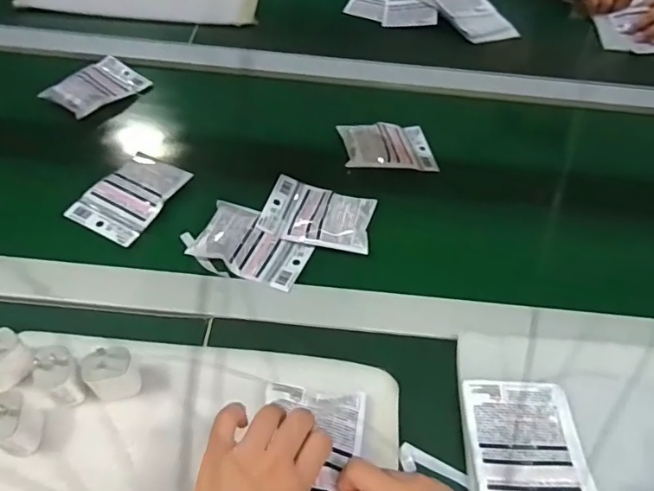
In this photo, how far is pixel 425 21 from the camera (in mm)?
926

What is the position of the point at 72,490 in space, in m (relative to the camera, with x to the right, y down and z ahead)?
(-0.219, 0.211, 0.437)

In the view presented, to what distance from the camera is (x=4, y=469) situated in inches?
17.12

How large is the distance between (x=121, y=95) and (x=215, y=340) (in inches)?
17.13

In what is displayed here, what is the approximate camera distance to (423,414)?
1.631ft

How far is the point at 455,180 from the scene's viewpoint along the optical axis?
0.827 m

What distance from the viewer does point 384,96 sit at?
0.853 m

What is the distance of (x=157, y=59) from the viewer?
0.824m

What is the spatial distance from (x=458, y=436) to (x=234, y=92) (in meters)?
0.620

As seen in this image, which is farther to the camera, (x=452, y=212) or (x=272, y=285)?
(x=452, y=212)

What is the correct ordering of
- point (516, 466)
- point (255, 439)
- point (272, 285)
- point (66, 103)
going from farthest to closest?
point (66, 103), point (272, 285), point (516, 466), point (255, 439)

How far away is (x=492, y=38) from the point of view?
3.002 ft

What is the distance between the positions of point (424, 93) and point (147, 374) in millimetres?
610

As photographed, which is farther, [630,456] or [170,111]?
[170,111]

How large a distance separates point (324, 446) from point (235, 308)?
0.692 feet

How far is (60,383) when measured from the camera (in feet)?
1.459

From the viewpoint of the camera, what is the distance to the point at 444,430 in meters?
0.486

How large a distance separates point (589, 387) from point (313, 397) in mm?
281

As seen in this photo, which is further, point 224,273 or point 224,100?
point 224,100

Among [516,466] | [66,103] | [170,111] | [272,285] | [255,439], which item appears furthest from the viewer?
[170,111]

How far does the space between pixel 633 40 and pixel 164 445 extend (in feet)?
3.302

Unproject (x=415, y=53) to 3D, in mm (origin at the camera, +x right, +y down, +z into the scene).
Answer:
(159, -346, 913)

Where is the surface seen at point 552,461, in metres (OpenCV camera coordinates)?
(0.206, 0.197, 0.464)
